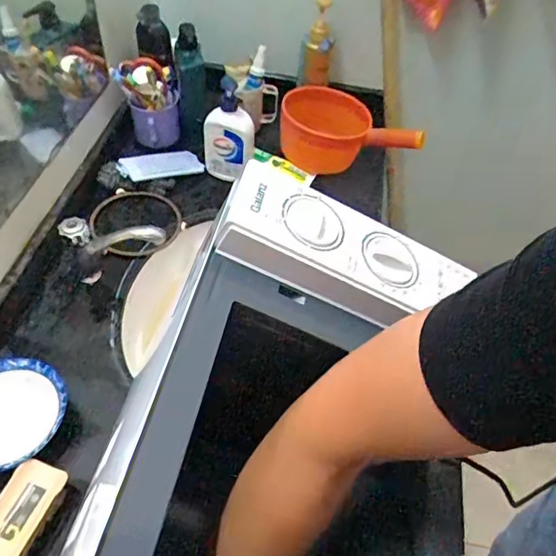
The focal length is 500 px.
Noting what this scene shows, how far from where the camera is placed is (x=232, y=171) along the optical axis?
91.9 centimetres

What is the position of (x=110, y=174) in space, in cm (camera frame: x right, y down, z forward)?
(-29.5, -18.2, 89.0)

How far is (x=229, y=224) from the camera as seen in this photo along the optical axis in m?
0.374

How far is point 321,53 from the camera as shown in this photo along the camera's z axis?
3.054 ft

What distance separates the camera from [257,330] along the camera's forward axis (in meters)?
0.392

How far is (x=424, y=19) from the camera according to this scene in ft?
2.803

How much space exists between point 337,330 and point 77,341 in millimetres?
470

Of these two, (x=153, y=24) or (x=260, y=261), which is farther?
(x=153, y=24)

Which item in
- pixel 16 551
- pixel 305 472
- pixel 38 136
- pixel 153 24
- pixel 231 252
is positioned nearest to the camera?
pixel 305 472

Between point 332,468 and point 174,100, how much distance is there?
0.797 meters

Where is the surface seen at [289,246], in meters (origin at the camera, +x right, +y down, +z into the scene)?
(0.008, -0.024, 0.387)

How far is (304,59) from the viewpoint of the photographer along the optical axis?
37.36 inches

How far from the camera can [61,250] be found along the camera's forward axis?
79.4cm

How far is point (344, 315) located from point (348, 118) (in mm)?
652

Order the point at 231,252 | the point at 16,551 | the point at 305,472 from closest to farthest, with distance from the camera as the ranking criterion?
the point at 305,472
the point at 231,252
the point at 16,551

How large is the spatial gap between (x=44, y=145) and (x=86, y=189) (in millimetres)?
199

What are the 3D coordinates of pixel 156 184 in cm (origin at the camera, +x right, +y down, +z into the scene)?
(-21.9, -16.8, 90.7)

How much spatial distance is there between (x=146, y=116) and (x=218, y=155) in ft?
0.499

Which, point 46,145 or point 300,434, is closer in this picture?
point 300,434

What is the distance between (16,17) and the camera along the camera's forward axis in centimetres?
97.7

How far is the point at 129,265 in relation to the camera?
0.817 meters

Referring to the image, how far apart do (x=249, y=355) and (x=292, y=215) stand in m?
0.117

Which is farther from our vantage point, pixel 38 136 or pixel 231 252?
pixel 38 136
